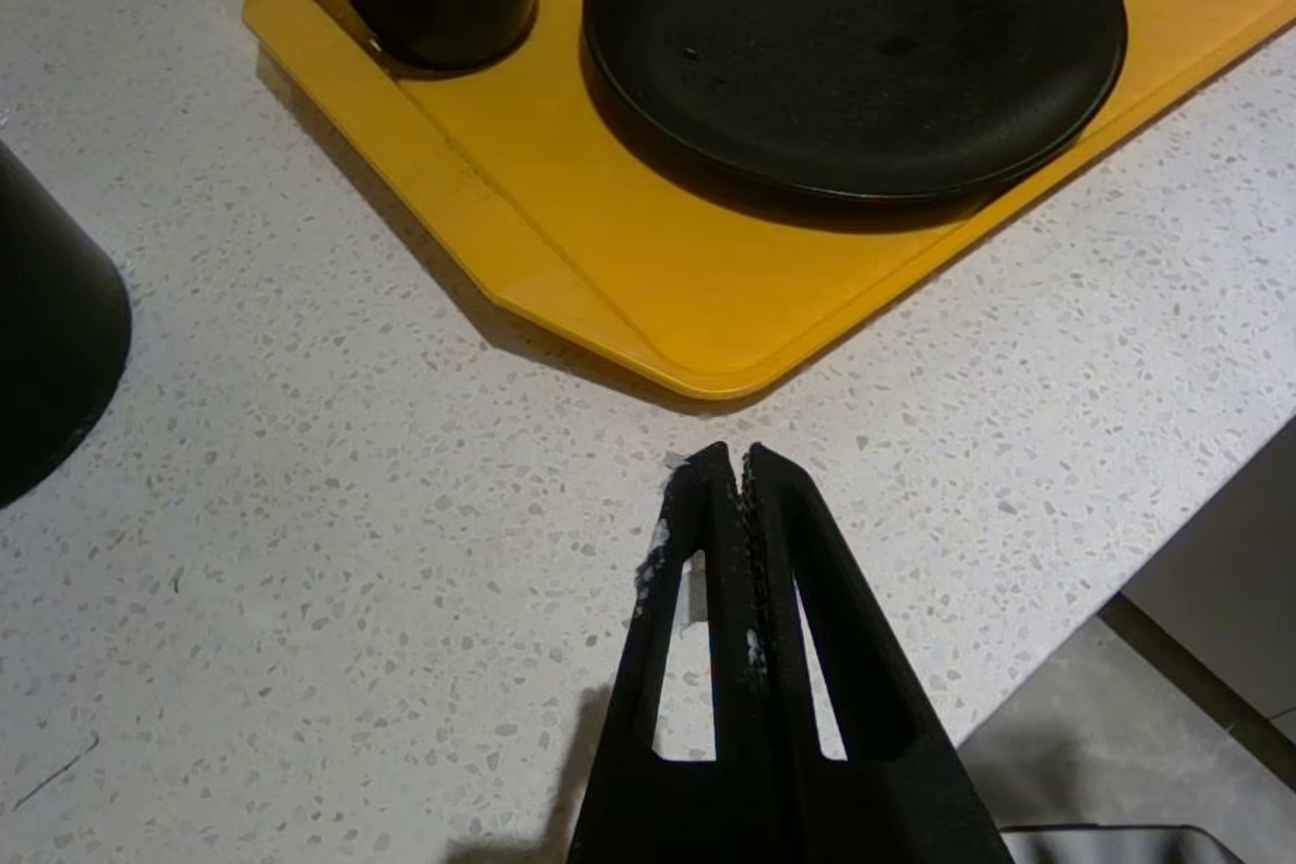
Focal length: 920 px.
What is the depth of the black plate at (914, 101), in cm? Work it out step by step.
Real span ≈ 17.1 cm
Endpoints: (622, 101), (1102, 101)
Span in pixels = 1102 − 622 = 480 px
Distance from the camera = focal length × real span ÷ span in pixels = 920 × 17.1 ÷ 480 = 32.8 cm
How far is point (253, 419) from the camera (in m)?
0.289
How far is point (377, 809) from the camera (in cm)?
23.4
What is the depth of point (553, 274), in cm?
28.0
